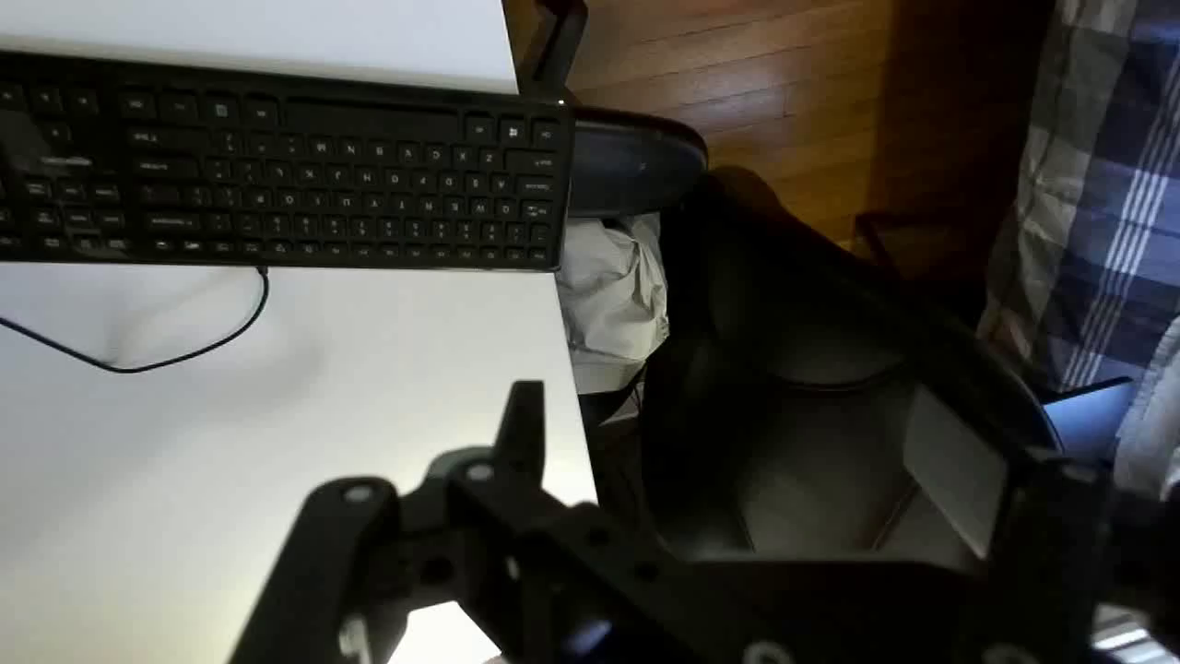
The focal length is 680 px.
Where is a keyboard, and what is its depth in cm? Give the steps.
Position in the image: (178, 164)
Edge pixels: (281, 264), (287, 75)
Span in the image = sqrt((287 - 281)^2 + (264 - 75)^2) = 189 px
Actual span: about 13.4 cm
Depth = focal length * actual span / span in the image = 680 * 13.4 / 189 = 48.2 cm
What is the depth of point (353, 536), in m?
0.097
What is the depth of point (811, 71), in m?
1.344
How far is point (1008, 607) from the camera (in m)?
0.076
